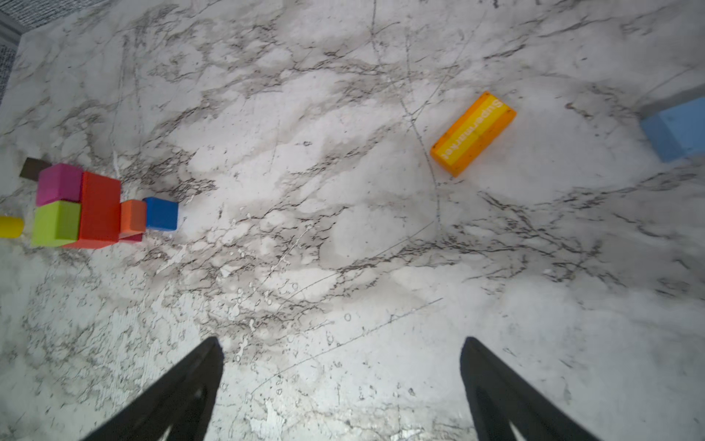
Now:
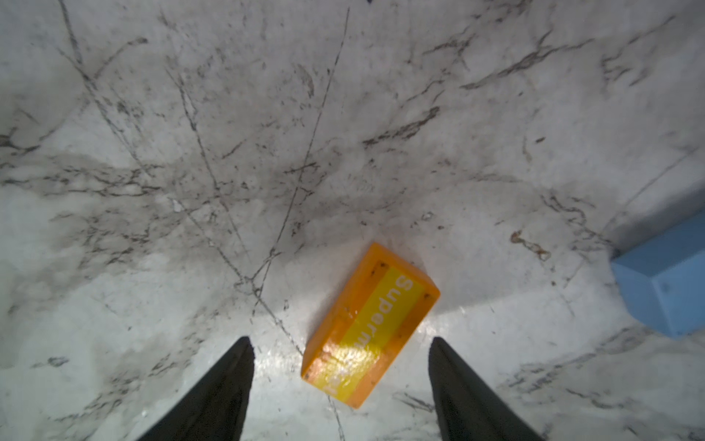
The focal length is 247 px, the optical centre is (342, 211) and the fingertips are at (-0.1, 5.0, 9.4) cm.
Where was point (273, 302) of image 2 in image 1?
[419, 127]
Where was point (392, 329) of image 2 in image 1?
[487, 126]
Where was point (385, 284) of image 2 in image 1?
[487, 103]
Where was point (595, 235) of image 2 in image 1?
[626, 109]
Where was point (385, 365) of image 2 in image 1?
[480, 147]
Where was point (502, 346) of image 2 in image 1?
[559, 171]
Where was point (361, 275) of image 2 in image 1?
[473, 103]
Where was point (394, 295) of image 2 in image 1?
[491, 109]
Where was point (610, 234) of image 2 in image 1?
[638, 109]
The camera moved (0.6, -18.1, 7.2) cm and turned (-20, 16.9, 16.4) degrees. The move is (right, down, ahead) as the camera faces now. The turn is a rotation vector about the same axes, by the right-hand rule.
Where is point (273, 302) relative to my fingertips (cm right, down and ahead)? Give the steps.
Same point in image 1: (419, 127)
Lens distortion: small
With the camera's turn undone = (419, 127) rotated by (20, -16.9, -16.4) degrees = (307, 7)
Shift in y = 7 − 302 = -295 px
Pixels from centre = 7 − 211 = -204 px
Depth = (focal length × move down − pixels from centre × move ahead) / shift = (247 × (-18.1) − (-204) × 7.2) / (-295) = (-4470.7 − (-1468.8)) / (-295) = -3001.9 / (-295) = 10.2 cm
Right of the camera ≈ -2.8 cm
Down from the camera ≈ 3.5 cm
Offset = (right, down, depth) − fingertips = (-2.8, 3.5, 10.2) − (-0.1, 5.0, 9.4) = (-2.7, -1.5, 0.8) cm
Would the fingertips close on that exact spot? maybe
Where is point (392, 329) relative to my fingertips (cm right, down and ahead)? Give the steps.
Same point in image 1: (487, 126)
Lens distortion: small
With the camera's turn undone = (487, 126) rotated by (20, -16.9, -16.4) degrees = (378, -5)
Shift in y = -5 − 329 = -334 px
Pixels from centre = -5 − 211 = -216 px
Depth = (focal length × move down − pixels from centre × move ahead) / shift = (247 × (-18.1) − (-216) × 7.2) / (-334) = (-4470.7 − (-1555.2)) / (-334) = -2915.5 / (-334) = 8.7 cm
Right of the camera ≈ 1.8 cm
Down from the camera ≈ 3.9 cm
Offset = (right, down, depth) − fingertips = (1.8, 3.9, 8.7) − (-0.1, 5.0, 9.4) = (1.9, -1.1, -0.7) cm
Would the fingertips close on that exact spot? maybe
